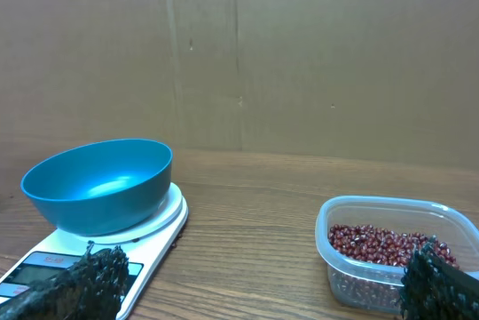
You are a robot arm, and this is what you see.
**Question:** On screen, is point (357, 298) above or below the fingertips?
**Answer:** Below.

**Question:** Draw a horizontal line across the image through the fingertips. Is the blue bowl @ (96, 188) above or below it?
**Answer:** Above.

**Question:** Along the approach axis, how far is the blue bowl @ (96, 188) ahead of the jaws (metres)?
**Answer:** 0.285 meters.

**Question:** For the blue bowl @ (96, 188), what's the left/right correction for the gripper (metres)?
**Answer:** 0.250 meters left.

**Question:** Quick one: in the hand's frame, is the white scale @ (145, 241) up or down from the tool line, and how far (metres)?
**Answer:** 0.163 meters down.

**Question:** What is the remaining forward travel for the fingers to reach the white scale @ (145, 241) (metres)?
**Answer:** 0.201 meters.

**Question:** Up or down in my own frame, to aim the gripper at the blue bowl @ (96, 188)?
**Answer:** Down.

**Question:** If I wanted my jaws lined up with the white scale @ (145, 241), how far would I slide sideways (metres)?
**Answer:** 0.150 meters left.

